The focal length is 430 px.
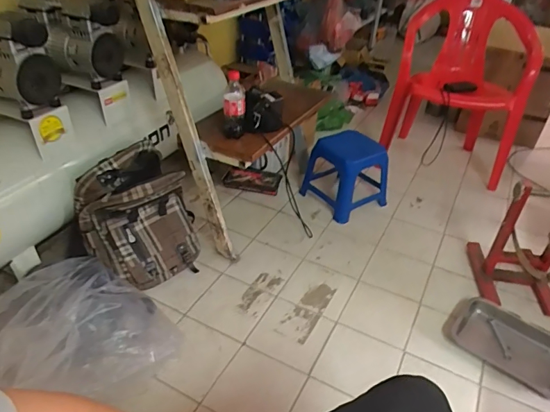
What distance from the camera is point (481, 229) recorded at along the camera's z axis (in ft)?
5.098

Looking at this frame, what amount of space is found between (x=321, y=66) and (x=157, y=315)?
68.65 inches

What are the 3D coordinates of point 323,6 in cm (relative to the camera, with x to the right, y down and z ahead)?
(25.5, -103.9, 223.0)

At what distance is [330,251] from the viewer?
57.28 inches

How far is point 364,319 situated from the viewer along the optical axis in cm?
123.8

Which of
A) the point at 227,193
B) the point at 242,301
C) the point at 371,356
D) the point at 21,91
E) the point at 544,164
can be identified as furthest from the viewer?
the point at 544,164

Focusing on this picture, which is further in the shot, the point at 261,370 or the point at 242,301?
the point at 242,301

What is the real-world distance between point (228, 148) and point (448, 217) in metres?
0.924

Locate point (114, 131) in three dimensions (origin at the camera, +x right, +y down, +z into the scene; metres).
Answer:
(-0.465, -0.217, 1.243)

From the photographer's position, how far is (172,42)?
144.9 cm

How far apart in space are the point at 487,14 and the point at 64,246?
1779 millimetres

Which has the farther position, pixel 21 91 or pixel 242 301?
pixel 242 301

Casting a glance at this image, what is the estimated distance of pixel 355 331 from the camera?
1215 mm

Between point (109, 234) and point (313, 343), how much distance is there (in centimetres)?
63.2

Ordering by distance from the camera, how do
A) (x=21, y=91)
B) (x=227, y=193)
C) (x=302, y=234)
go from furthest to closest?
(x=227, y=193) > (x=302, y=234) > (x=21, y=91)

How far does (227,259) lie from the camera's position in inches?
54.29

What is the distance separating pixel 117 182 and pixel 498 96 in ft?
4.729

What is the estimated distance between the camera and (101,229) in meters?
1.150

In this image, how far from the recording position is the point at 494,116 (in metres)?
2.071

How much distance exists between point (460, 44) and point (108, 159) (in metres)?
1.462

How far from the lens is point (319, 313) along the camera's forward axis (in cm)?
125.6

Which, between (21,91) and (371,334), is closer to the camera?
(21,91)

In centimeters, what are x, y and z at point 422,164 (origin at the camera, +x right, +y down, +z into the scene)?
(64.4, -18.3, 187.0)
